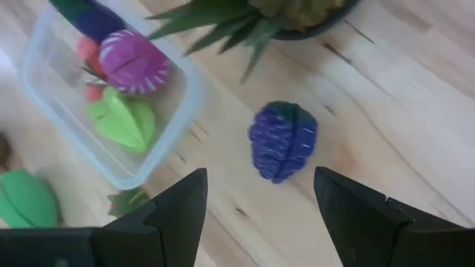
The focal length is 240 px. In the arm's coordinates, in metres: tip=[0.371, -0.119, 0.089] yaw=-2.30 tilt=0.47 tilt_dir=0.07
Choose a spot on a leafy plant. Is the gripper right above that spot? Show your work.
Leafy plant: at (248, 21)
Spot straight below the gripper: (283, 159)
Offset right in the picture ≈ -0.015 m
Offset up in the picture ≈ 0.082 m
Picture right, in the arm's axes = (cos(yaw), sin(yaw)) = (cos(-2.30), sin(-2.30)) = (-0.666, -0.746)
Picture up, in the arm's axes = (-sin(yaw), cos(yaw)) = (0.746, -0.666)
Move = offset right × picture right + offset up × picture up = -0.015 × (-0.666, -0.746) + 0.082 × (0.746, -0.666) = (0.071, -0.043) m
Goal = tip + move = (0.371, -0.119) + (0.071, -0.043) = (0.442, -0.162) m
Distance to move = √(0.071² + (-0.043)²) = 0.083 m
Lined up (within 0.02 m)? 0.083 ≥ 0.02, so no
